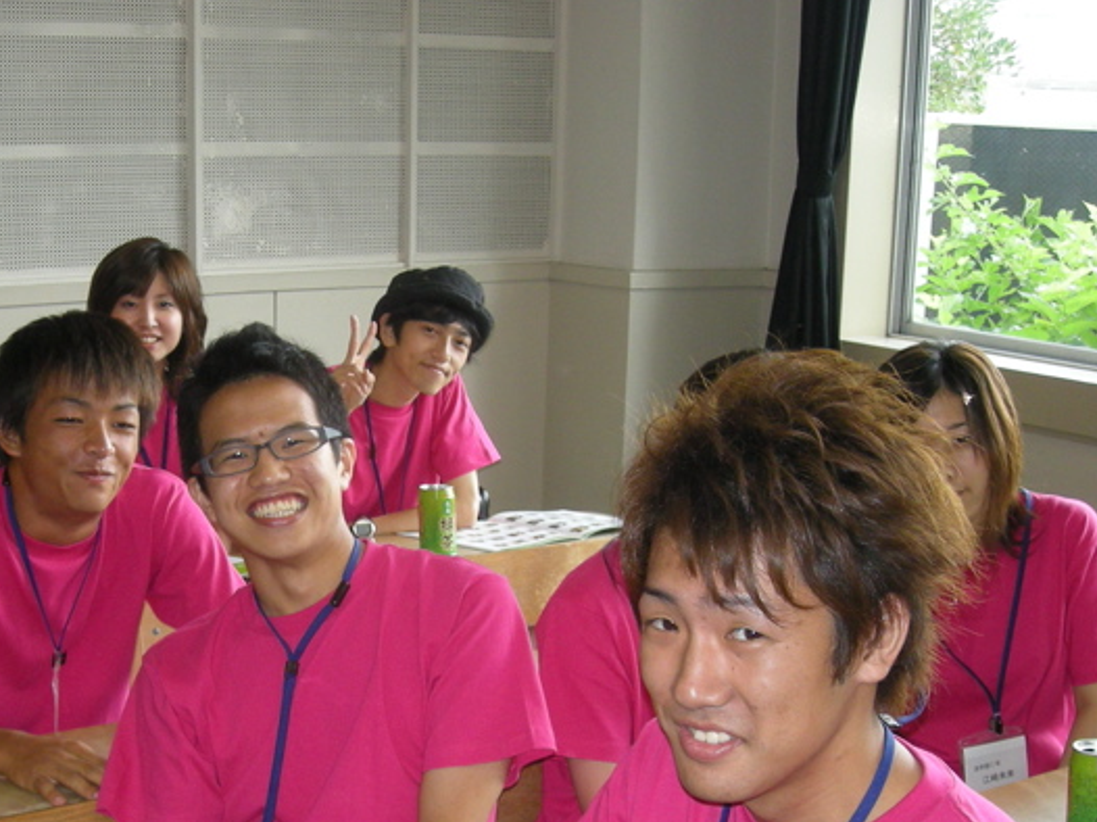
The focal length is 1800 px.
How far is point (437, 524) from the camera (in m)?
3.247
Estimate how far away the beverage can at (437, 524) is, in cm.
328.0
